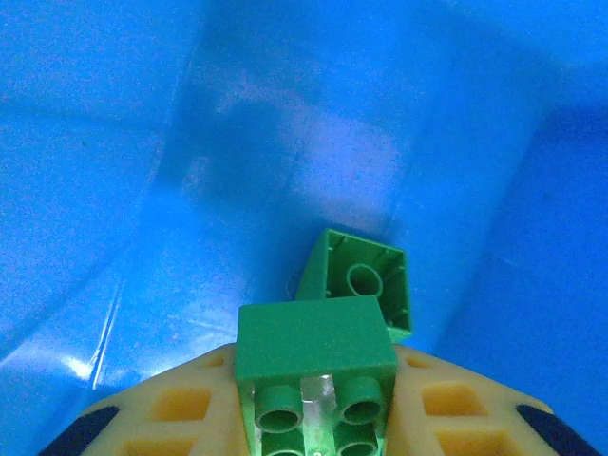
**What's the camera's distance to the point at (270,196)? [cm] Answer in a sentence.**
From where the picture was taken, the point at (270,196) is about 13 cm away.

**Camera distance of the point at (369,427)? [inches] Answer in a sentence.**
The point at (369,427) has a depth from the camera of 3 in.

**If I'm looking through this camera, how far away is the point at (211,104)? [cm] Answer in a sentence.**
The estimated depth of the point at (211,104) from the camera is 12 cm.

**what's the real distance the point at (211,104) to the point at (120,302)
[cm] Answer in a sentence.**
The real-world distance between the point at (211,104) and the point at (120,302) is approximately 7 cm.

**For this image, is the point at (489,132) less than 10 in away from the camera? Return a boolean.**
True

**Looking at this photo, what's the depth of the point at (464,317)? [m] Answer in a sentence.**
The distance from the camera to the point at (464,317) is 0.15 m.

